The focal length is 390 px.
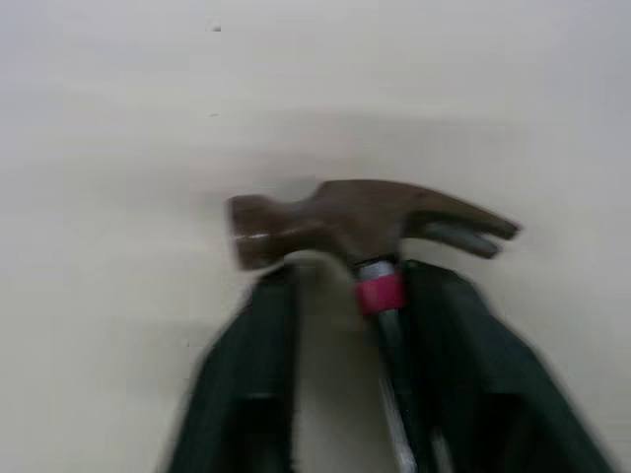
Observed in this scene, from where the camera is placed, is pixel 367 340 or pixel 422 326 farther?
pixel 367 340

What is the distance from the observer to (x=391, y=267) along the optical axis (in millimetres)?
88

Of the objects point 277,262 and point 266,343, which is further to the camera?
point 277,262

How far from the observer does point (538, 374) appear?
0.208ft

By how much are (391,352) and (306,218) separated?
0.036 m

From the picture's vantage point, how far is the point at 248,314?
7.4cm

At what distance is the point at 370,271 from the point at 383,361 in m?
0.020

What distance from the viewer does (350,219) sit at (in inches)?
3.63

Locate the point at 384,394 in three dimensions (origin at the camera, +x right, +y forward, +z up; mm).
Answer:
(15, 87, -35)

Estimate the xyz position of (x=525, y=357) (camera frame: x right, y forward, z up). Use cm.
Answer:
(3.5, 6.4, -1.9)

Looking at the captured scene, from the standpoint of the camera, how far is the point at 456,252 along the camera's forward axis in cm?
10.5

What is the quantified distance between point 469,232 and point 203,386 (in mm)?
71

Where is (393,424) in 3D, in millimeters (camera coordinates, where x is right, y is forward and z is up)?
(16, 83, -39)

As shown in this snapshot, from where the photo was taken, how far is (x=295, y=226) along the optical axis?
0.302 feet

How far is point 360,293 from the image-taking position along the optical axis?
8.8 cm

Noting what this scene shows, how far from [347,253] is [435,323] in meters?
0.026

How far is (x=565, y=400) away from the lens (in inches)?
2.42

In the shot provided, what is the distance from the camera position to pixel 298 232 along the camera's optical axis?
0.092 m

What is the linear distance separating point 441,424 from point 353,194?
0.175 ft
